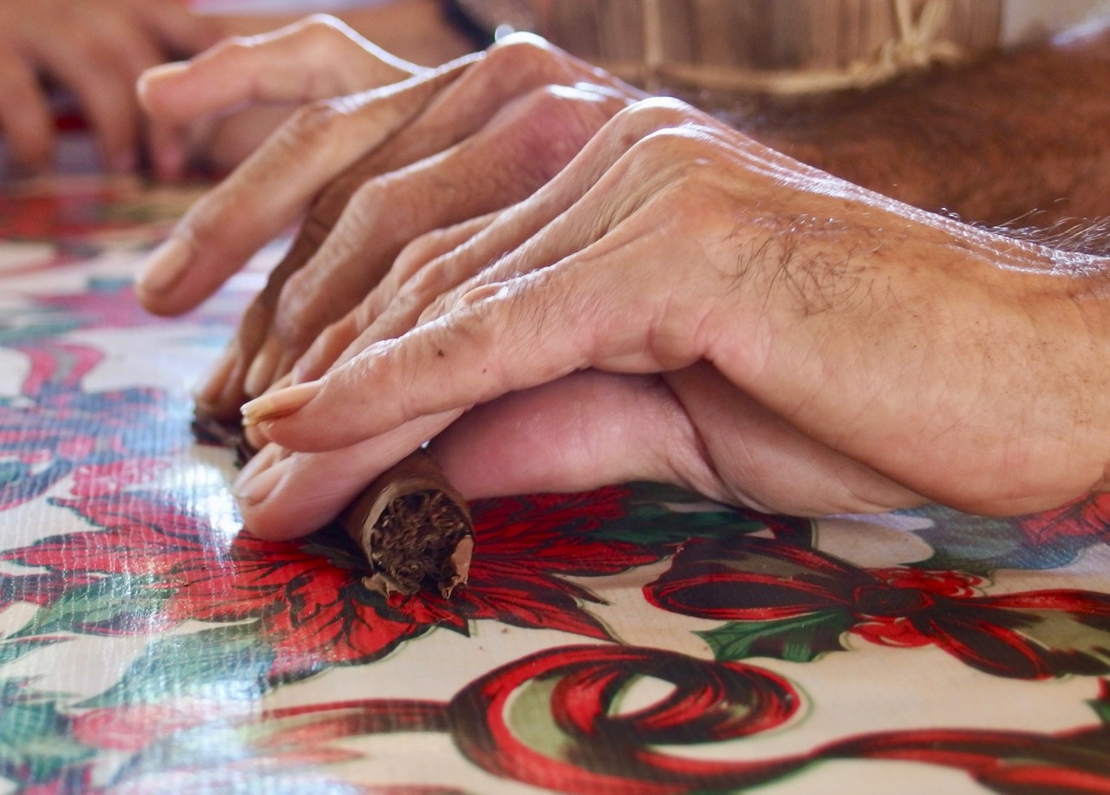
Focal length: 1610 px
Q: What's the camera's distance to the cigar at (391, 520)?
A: Approximately 301 millimeters.
